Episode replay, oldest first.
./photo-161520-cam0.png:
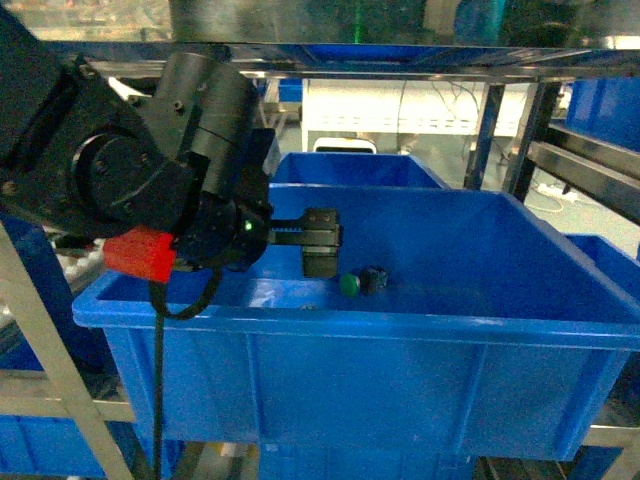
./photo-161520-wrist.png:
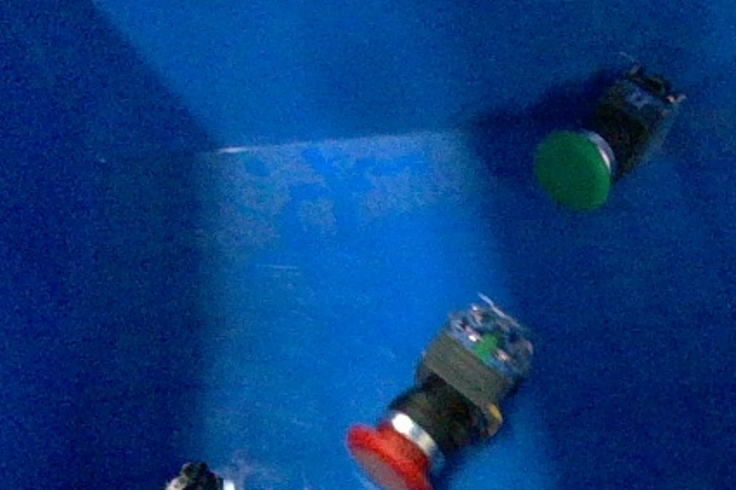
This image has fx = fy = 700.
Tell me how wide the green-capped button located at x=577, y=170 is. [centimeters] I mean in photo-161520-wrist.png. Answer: 3.3 cm
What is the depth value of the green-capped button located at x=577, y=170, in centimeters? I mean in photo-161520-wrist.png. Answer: 28.9 cm
